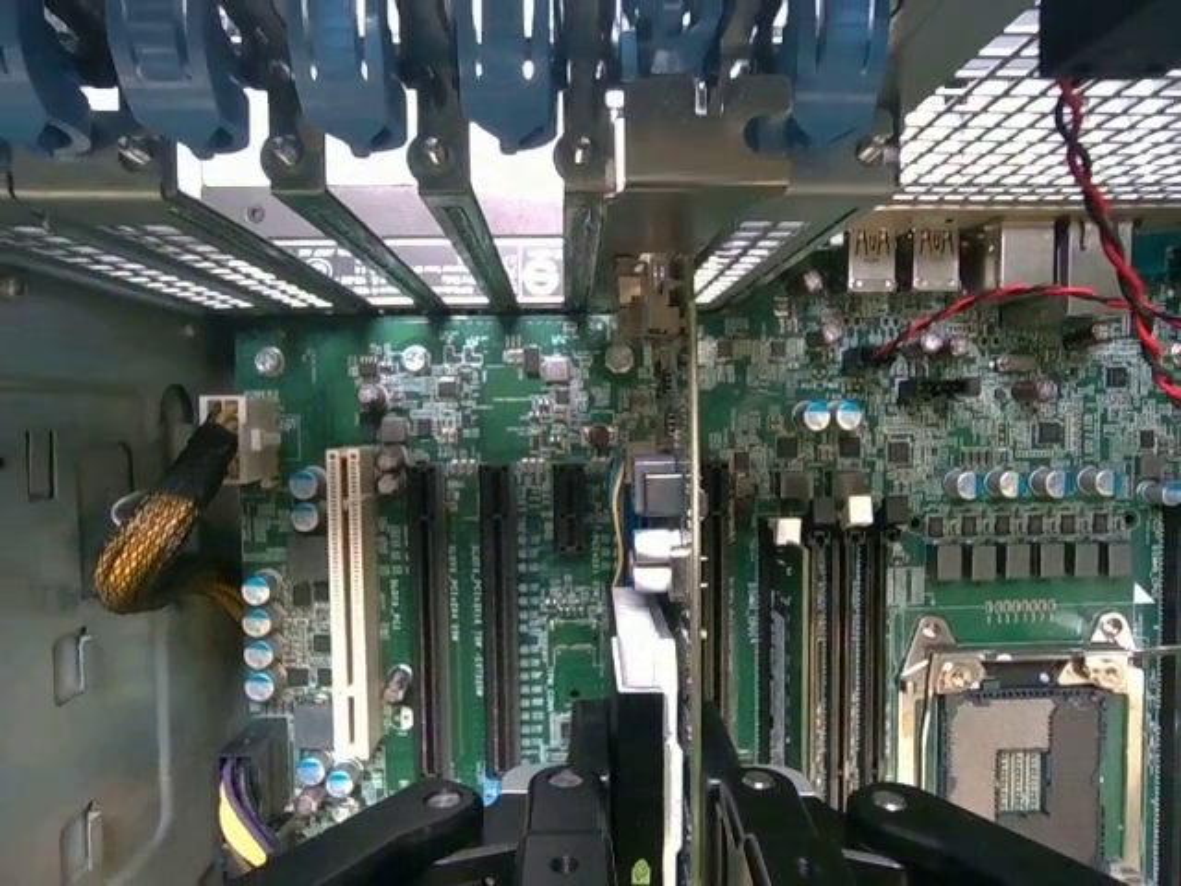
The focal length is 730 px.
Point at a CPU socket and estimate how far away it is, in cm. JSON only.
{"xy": [1026, 737], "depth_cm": 21.8}
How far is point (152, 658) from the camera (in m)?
0.178
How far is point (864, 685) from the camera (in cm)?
21.5
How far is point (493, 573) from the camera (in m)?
0.210
